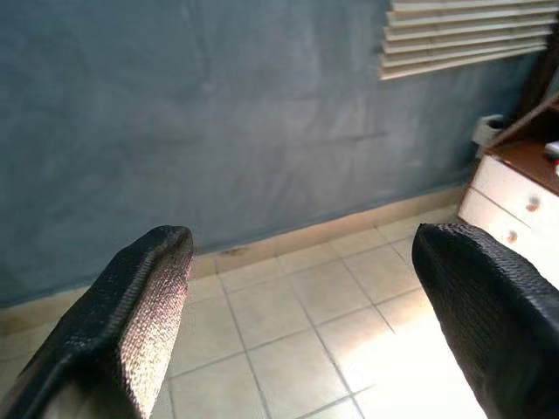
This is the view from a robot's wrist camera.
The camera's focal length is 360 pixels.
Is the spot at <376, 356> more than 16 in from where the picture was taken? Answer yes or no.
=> Yes.
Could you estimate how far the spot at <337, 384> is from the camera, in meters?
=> 0.826 m.
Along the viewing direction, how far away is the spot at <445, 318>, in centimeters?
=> 8.6 cm.
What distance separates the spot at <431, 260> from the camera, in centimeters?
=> 9.2 cm.
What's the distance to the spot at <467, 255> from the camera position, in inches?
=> 3.1 in.
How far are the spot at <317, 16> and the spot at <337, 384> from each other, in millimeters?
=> 810 mm.
